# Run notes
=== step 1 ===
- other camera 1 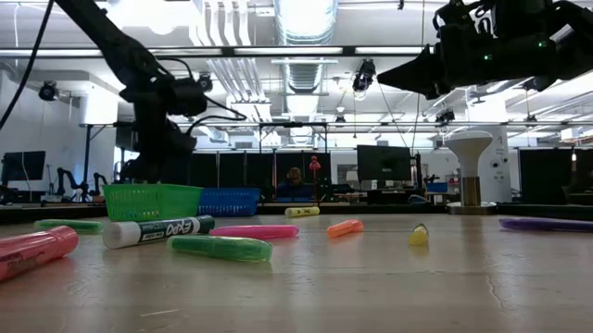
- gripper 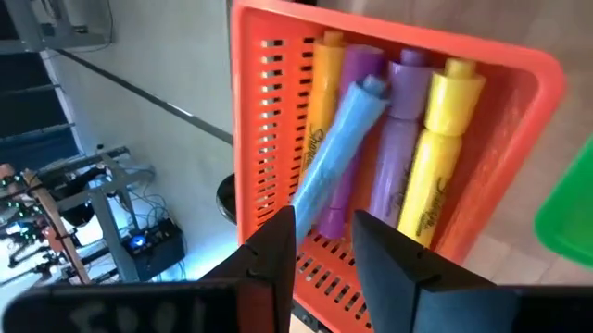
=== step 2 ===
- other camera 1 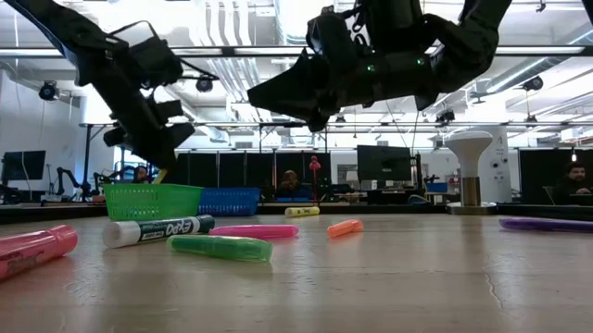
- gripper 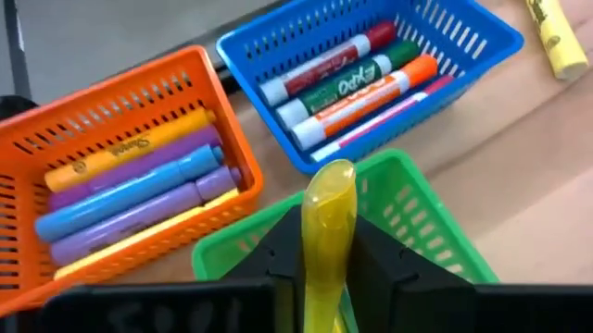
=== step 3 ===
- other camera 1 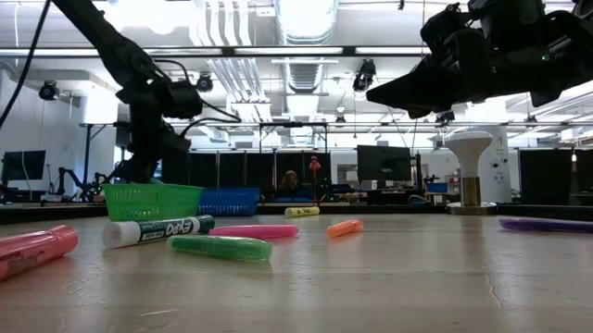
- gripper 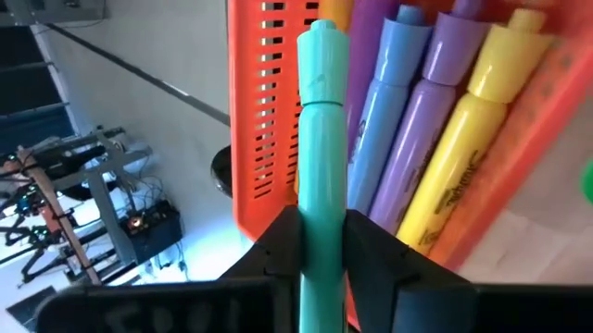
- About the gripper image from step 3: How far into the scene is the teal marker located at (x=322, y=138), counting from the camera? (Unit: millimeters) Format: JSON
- {"result_mm": 93}
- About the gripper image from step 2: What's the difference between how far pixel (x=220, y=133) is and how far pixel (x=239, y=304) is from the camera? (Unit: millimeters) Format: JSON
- {"result_mm": 179}
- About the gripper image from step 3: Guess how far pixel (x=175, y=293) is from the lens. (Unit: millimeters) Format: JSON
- {"result_mm": 36}
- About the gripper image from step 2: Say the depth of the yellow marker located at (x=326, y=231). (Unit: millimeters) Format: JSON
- {"result_mm": 81}
